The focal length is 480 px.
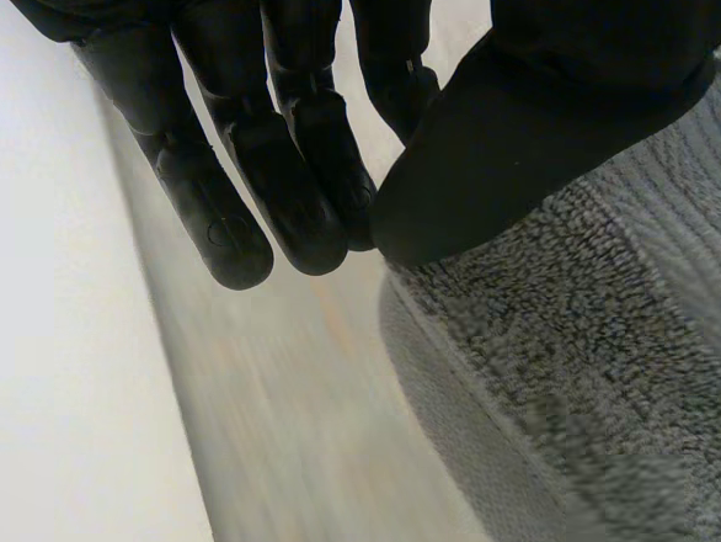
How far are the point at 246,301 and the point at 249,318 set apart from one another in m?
0.02

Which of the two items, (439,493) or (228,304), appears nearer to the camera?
(439,493)

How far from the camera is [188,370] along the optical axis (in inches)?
24.04

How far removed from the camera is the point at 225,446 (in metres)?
0.56

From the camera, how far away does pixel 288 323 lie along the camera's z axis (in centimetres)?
60.1

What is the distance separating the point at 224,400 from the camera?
584mm

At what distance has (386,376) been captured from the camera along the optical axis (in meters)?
0.55

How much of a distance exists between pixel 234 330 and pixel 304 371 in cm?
11.1

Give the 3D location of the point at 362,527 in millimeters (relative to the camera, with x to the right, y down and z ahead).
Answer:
(2, 271, 501)

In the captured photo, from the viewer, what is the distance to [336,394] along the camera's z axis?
1.826 feet

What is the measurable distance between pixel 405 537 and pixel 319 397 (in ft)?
0.57

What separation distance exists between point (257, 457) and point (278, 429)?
1.54 inches

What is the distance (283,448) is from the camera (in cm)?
54.8

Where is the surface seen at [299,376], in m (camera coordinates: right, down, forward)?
(-0.072, 0.125, 0.574)

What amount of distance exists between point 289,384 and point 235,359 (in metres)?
0.08

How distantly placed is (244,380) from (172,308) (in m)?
0.15

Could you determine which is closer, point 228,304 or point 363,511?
point 363,511

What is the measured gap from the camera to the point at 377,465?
520 mm

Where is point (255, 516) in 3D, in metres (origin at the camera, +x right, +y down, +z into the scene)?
(-0.116, 0.272, 0.528)

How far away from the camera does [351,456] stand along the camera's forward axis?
52.9 cm
